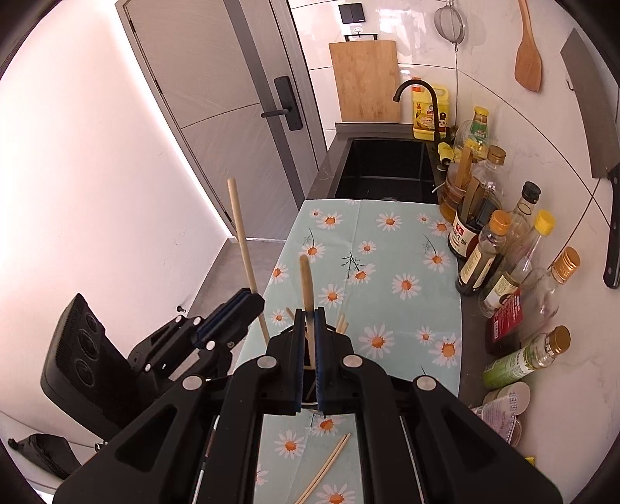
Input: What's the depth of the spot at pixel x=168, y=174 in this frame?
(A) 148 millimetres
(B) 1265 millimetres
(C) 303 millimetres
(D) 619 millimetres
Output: B
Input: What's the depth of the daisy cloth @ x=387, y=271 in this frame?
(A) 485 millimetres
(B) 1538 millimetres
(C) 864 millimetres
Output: A
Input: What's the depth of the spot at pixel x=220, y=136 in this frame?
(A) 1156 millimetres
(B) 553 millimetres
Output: A
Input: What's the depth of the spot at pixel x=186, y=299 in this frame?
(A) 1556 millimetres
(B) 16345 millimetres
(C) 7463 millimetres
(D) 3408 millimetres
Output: A
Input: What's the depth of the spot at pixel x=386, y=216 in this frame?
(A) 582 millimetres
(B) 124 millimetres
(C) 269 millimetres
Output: A
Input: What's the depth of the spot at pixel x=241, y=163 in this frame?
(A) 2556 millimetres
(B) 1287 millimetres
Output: B
